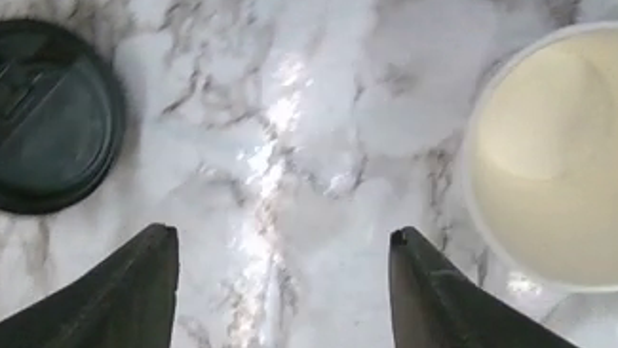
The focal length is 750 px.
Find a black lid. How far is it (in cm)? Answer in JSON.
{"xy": [23, 101], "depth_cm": 35.1}
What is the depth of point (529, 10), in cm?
33.4
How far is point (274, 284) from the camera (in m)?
0.37
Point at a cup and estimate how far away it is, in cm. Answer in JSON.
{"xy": [605, 139], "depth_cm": 34.0}
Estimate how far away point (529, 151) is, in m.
0.35
